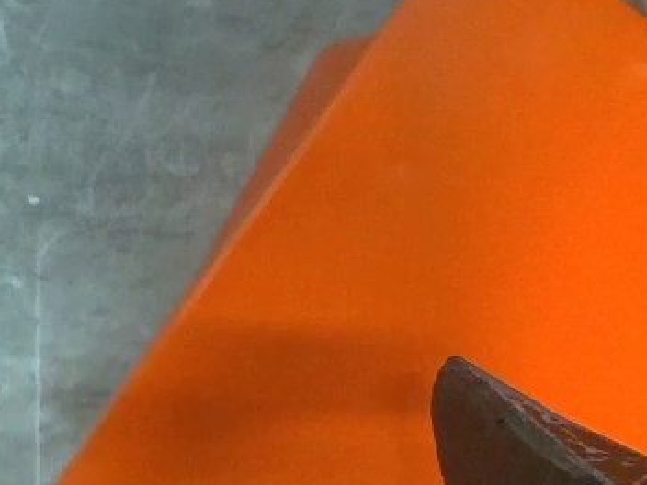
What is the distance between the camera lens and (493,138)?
0.179 metres

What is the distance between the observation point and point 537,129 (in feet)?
0.593

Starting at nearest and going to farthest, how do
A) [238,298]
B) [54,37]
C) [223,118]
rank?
[238,298] → [54,37] → [223,118]

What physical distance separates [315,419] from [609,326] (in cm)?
6.9

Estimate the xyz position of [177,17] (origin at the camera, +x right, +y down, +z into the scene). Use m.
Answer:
(-0.042, -0.064, 0.226)

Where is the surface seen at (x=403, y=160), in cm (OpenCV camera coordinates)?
(1.7, -1.8, 17.6)

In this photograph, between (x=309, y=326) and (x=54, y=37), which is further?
(x=54, y=37)

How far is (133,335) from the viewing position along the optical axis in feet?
0.772

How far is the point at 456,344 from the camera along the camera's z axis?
17.7 centimetres

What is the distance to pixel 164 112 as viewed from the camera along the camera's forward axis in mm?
229

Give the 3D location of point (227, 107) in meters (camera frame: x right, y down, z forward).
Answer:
(-0.029, -0.040, 0.235)

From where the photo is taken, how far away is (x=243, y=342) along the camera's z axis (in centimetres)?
16.9

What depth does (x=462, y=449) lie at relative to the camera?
13.2cm

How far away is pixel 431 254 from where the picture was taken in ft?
0.579

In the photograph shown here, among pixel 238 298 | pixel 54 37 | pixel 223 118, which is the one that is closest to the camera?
pixel 238 298

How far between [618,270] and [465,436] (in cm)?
7.2

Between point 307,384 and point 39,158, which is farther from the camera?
point 39,158

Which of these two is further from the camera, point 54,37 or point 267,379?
point 54,37

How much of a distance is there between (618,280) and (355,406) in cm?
6.5

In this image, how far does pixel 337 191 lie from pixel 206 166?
7.3 centimetres

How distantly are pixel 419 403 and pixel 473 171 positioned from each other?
52mm

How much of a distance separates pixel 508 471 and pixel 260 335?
72 millimetres

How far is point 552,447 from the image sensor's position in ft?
0.330
